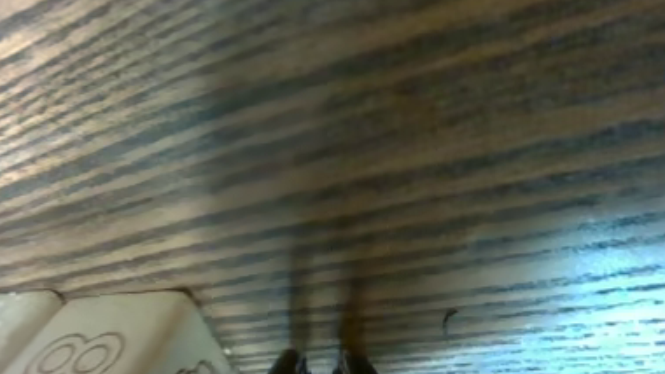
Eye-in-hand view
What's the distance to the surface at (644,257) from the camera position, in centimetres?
7.1 cm.
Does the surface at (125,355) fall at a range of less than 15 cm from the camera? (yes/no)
Yes.
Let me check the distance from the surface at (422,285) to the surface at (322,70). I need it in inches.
1.4 in.
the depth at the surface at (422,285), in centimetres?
8.3 cm.
